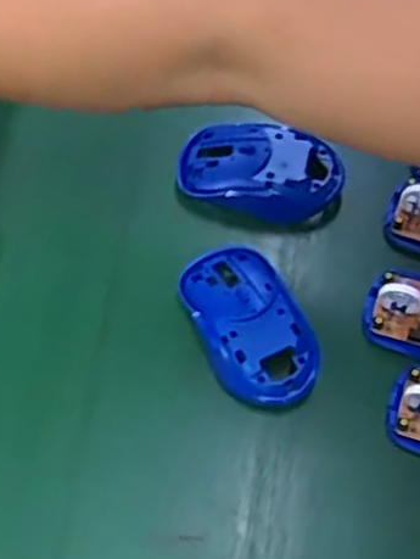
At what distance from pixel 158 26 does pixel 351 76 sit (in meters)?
0.09

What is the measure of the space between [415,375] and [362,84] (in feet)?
0.66

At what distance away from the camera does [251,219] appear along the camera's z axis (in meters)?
0.51

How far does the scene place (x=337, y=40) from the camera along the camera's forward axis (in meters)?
0.31

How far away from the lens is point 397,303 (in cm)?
46.1

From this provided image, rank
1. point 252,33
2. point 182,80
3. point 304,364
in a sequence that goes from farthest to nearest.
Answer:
point 304,364, point 182,80, point 252,33

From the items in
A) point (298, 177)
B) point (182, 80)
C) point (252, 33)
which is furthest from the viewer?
point (298, 177)

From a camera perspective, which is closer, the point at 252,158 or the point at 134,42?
the point at 134,42

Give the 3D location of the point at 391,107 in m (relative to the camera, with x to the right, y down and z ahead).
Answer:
(0.070, -0.066, 0.307)

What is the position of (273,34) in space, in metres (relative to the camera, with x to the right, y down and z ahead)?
(0.025, -0.098, 0.320)

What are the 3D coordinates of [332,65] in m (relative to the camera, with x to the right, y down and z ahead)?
(0.048, -0.083, 0.311)

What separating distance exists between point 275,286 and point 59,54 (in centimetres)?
18.1

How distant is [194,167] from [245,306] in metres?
0.11

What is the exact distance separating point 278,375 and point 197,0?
21.2cm

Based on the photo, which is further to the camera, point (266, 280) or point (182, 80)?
point (266, 280)

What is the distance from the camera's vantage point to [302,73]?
1.053ft

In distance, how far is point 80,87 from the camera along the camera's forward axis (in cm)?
36.7

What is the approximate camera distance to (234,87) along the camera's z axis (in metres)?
0.36

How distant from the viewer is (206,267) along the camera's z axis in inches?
18.88

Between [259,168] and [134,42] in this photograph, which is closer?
[134,42]

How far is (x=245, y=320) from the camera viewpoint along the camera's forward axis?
0.45 m

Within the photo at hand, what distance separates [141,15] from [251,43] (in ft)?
0.16

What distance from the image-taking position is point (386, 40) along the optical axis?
0.30m
